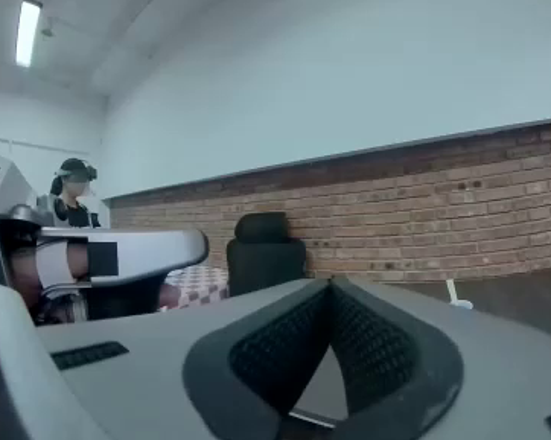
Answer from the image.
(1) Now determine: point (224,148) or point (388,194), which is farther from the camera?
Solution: Point (224,148)
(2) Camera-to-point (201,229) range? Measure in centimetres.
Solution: 184 cm
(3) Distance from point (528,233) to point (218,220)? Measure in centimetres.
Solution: 180 cm
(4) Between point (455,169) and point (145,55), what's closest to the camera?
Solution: Point (455,169)
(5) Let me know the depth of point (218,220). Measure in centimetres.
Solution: 170 cm
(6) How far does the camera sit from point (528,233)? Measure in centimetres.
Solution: 61 cm
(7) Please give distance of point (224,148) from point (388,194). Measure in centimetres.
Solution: 102 cm
